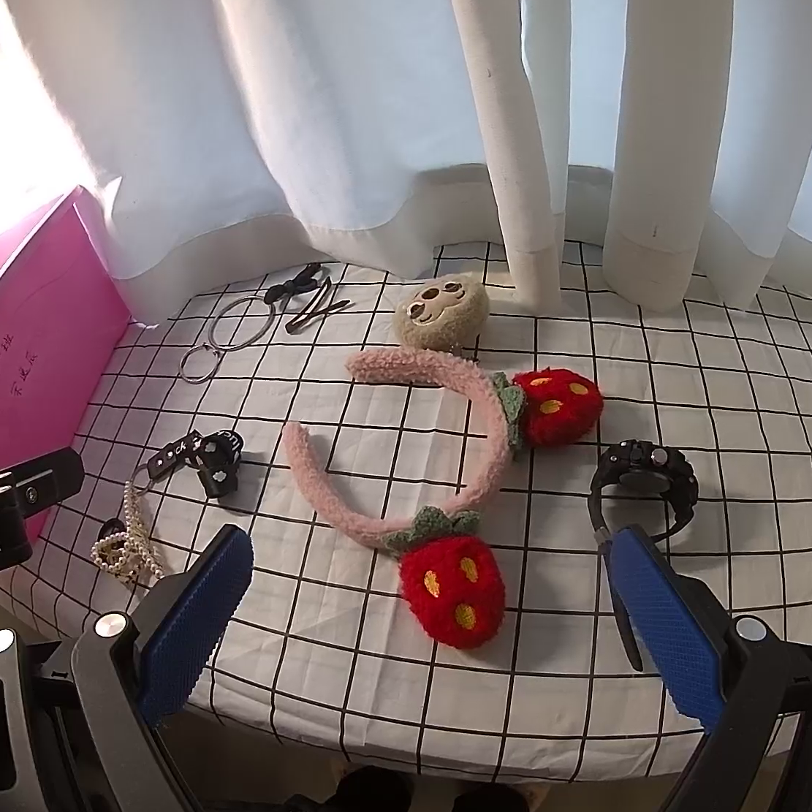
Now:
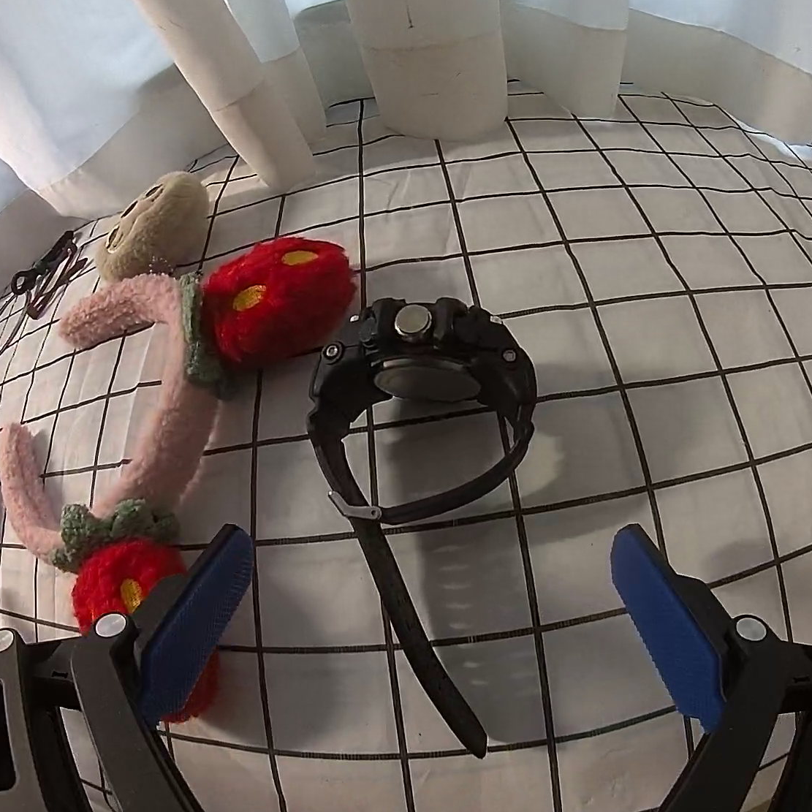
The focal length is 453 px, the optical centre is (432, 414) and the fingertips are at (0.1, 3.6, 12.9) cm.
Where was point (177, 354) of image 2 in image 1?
[502, 428]
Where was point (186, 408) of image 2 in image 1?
[505, 464]
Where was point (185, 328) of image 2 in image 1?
[509, 414]
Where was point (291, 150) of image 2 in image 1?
[553, 291]
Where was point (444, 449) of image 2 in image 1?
[636, 515]
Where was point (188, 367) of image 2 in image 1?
[512, 440]
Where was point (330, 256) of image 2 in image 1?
[595, 393]
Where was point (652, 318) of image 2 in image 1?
[746, 464]
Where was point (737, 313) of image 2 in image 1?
[792, 468]
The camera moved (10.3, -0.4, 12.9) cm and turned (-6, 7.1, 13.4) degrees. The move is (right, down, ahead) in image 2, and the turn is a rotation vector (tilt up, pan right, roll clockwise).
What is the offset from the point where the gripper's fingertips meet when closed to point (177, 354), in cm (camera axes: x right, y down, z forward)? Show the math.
Match in image 1: (502, 428)
Lens distortion: too large to triangulate
Depth: about 15.0 cm
Right of the camera: about -9.6 cm
Down from the camera: about -2.3 cm
Offset = (right, down, depth) - fingertips = (-9.6, -2.3, 15.0) - (0.1, 3.6, 12.9) = (-9.7, -5.9, 2.1) cm
Between the fingers? no
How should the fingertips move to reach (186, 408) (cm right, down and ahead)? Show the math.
Match in image 1: (505, 464)
Lens distortion: too large to triangulate
Depth: about 14.7 cm
Right of the camera: about -8.9 cm
Down from the camera: about -0.2 cm
Offset = (right, down, depth) - fingertips = (-8.9, -0.2, 14.7) - (0.1, 3.6, 12.9) = (-9.0, -3.8, 1.8) cm
Between the fingers? no
